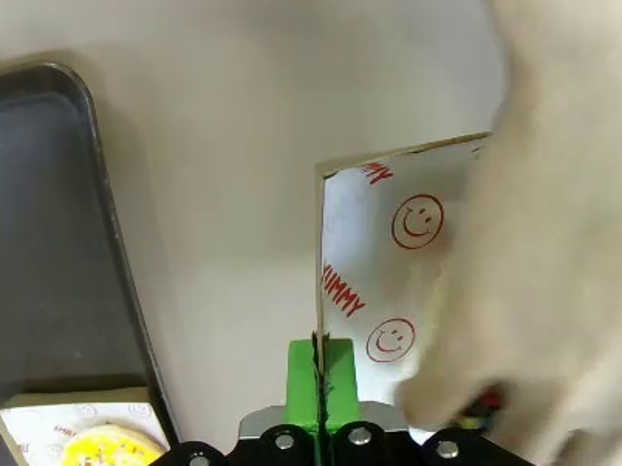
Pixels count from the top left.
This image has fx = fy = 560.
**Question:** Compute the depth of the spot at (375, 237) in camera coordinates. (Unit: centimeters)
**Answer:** Approximately 15.6 centimeters.

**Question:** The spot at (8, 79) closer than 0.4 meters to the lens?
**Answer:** Yes.

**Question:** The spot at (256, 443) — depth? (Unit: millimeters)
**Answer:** Approximately 103 millimeters.

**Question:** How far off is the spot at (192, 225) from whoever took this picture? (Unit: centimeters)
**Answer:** Approximately 35.8 centimeters.

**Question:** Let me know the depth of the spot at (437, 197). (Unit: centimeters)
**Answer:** Approximately 15.8 centimeters.

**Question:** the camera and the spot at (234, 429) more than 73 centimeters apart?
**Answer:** No.

